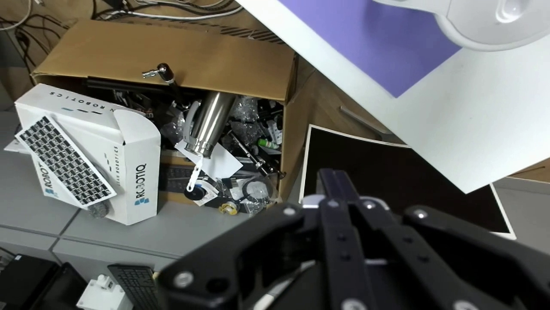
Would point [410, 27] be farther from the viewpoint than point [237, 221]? No.
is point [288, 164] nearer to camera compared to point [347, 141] Yes.
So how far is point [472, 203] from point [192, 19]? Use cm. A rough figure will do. Approx. 126 cm.
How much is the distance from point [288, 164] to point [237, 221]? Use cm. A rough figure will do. Approx. 31 cm.
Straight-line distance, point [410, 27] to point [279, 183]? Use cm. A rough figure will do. Approx. 72 cm.
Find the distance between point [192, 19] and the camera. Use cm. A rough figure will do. Approx. 123 cm.
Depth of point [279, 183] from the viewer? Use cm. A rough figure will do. Approx. 109 cm.
